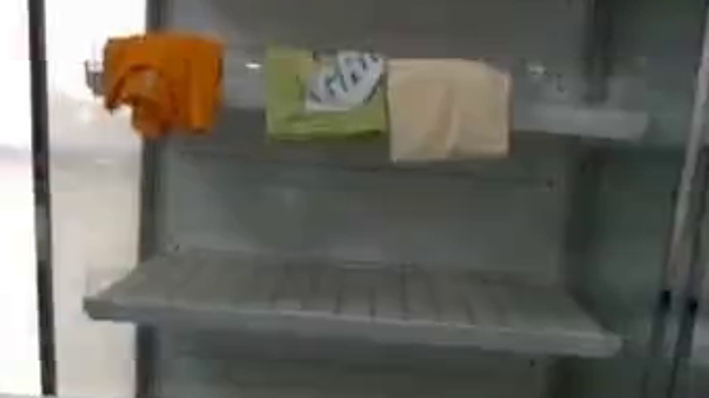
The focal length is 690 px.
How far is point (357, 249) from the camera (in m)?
1.495
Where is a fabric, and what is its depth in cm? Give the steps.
Pixel: (449, 94)
Edges: (388, 110), (509, 110)
Apparent size = 509 − 388 = 121 px
Real size ≈ 18.8 cm
Distance = focal length × real size ÷ apparent size = 690 × 18.8 ÷ 121 = 107.2 cm
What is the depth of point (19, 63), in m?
1.640
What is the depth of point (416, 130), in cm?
106.9
